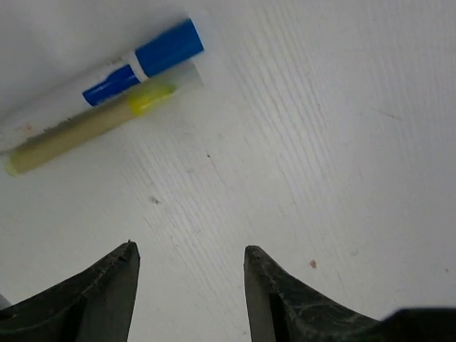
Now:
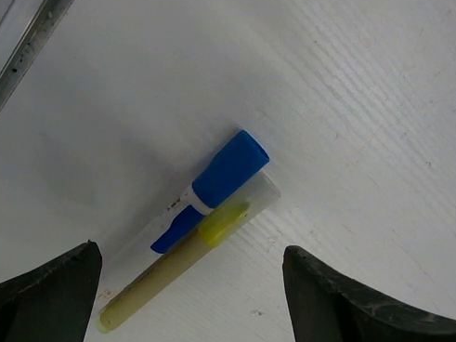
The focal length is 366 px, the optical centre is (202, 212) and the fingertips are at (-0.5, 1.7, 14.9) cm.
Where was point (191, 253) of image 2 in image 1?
[117, 115]
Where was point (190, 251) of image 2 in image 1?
[116, 113]
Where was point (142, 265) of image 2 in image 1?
[69, 110]
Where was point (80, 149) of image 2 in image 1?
out of view
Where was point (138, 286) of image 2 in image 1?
[60, 134]
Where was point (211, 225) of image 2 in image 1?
[141, 94]
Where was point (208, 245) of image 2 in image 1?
[133, 113]
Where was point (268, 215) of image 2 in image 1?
[190, 101]
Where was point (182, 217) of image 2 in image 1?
[118, 75]
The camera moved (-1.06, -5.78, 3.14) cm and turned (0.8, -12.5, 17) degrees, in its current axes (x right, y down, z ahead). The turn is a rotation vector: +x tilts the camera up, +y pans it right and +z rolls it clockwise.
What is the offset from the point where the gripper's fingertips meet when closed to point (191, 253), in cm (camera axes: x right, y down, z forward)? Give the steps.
Match in image 1: (117, 115)
Lens distortion: small
Without the rotation = (117, 115) rotated by (-0.8, 12.5, -17) degrees = (175, 140)
Disparity in y = 140 − 253 = -113 px
Pixels from centre = 140 − 212 = -72 px
Depth = (focal length × move down − pixels from centre × move ahead) / disparity = (366 × (-5.78) − (-72) × 3.14) / (-113) = (-2115.48 − (-226.08)) / (-113) = -1889.4 / (-113) = 16.7 cm
Right of the camera = (x − centre x) × depth / focal length = (191 − 202) × 16.7 / 366 = -0.5 cm
Down from the camera = (y − centre y) × depth / focal length = (253 − 212) × 16.7 / 366 = 1.9 cm
From the fingertips = (right, down, depth) − fingertips = (-0.5, 1.9, 16.7) − (-0.5, 1.7, 14.9) = (0.0, 0.2, 1.8) cm
Would the fingertips close on that exact spot? maybe
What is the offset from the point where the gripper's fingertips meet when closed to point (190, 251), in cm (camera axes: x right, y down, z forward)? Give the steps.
Match in image 1: (116, 113)
Lens distortion: small
Without the rotation = (116, 113) rotated by (-0.8, 12.5, -17) degrees = (173, 138)
Disparity in y = 138 − 251 = -113 px
Pixels from centre = 138 − 212 = -74 px
Depth = (focal length × move down − pixels from centre × move ahead) / disparity = (366 × (-5.78) − (-74) × 3.14) / (-113) = (-2115.48 − (-232.36)) / (-113) = -1883.12 / (-113) = 16.7 cm
Right of the camera = (x − centre x) × depth / focal length = (190 − 202) × 16.7 / 366 = -0.5 cm
Down from the camera = (y − centre y) × depth / focal length = (251 − 212) × 16.7 / 366 = 1.8 cm
From the fingertips = (right, down, depth) − fingertips = (-0.5, 1.8, 16.7) − (-0.5, 1.7, 14.9) = (0.0, 0.1, 1.8) cm
Would the fingertips close on that exact spot? maybe
